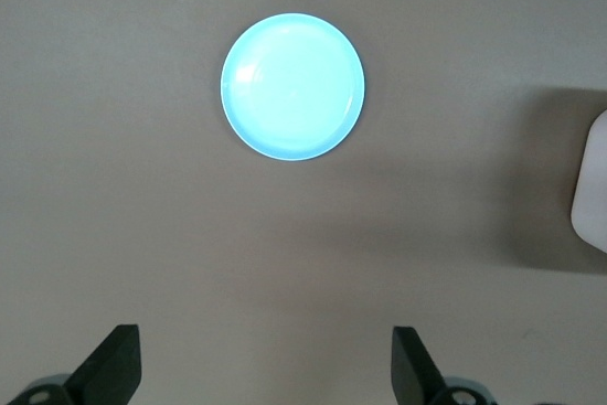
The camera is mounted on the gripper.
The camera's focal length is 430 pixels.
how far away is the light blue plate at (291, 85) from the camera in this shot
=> about 56.1 cm
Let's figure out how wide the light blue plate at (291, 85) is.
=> about 18.6 cm
